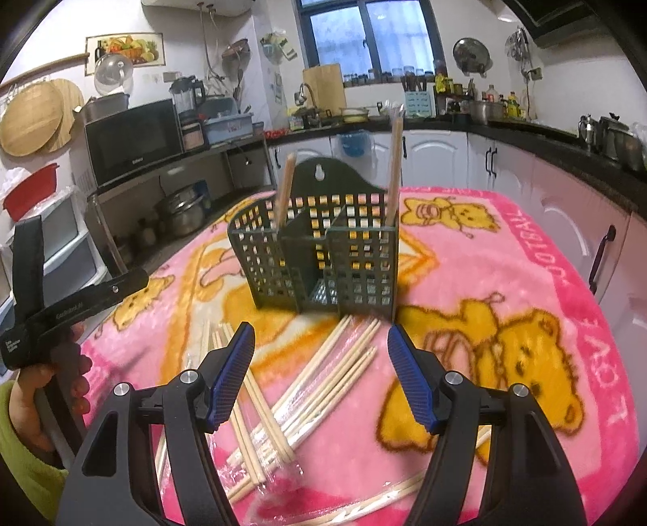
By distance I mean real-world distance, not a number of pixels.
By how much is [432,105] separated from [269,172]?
4.295 feet

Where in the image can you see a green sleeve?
(26,471)

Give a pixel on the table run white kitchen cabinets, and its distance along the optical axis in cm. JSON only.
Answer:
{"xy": [437, 158], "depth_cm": 119.8}

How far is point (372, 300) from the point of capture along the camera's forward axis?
0.815 feet

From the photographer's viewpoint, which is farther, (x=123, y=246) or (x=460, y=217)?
(x=123, y=246)

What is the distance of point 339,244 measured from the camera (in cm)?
22.1

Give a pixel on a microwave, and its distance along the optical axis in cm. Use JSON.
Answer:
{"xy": [133, 141], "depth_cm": 63.5}

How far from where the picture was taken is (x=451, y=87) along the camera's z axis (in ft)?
4.029

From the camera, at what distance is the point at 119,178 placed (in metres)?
0.632

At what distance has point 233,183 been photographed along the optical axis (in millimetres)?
1715

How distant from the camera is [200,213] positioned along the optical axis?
1059mm

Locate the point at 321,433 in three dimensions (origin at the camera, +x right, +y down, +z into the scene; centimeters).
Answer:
(0.0, 13.0, 16.2)

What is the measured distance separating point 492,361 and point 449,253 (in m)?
0.195

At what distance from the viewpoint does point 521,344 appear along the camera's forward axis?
18.0cm

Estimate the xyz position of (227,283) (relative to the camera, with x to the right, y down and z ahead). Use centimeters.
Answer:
(-14.7, 2.8, 36.9)

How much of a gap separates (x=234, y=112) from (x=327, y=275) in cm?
162.0

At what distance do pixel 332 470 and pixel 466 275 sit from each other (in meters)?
0.273

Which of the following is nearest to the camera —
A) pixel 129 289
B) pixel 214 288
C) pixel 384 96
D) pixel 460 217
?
pixel 129 289

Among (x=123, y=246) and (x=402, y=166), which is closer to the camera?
(x=123, y=246)

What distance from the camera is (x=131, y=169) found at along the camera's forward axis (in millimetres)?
665

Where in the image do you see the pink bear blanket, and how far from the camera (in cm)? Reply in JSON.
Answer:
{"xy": [506, 258], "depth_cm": 29.5}

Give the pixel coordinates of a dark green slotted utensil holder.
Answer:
(324, 258)
